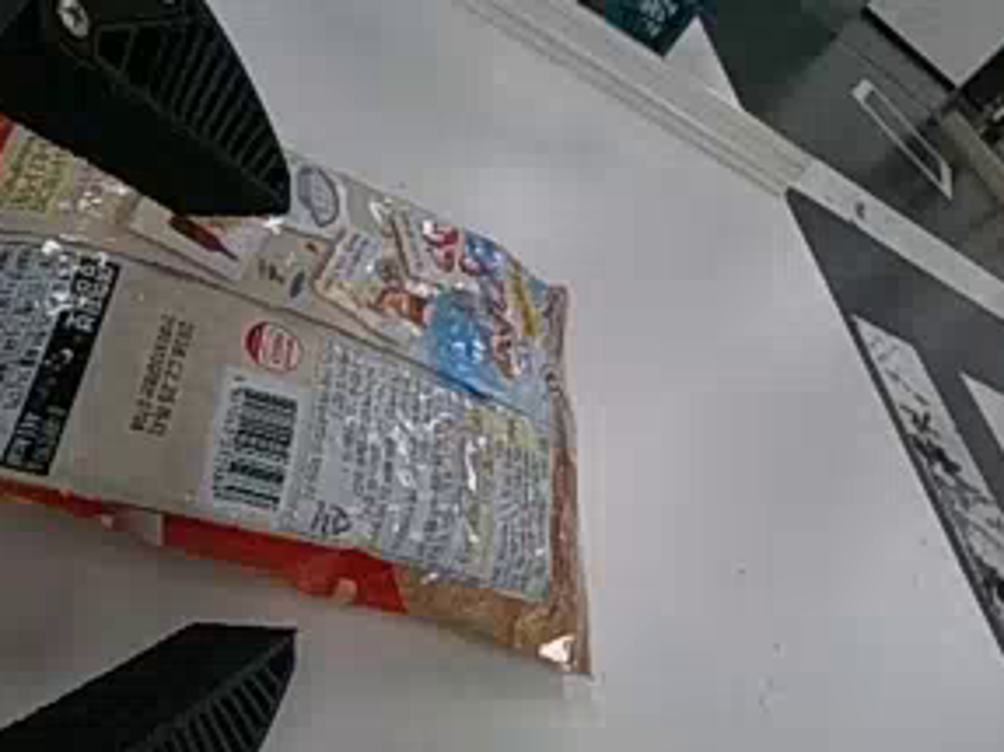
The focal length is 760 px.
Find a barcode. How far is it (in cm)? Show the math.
Pixel: (257, 442)
Opposite edges: (243, 503), (268, 394)
Span in the image = sqrt((268 - 243)^2 + (503 - 394)^2) = 112 px
Real span: about 2.9 cm
Depth = focal length * real span / span in the image = 760 * 2.9 / 112 = 19.7 cm
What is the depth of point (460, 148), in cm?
43.2
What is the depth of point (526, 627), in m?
0.24
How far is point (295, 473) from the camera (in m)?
0.20
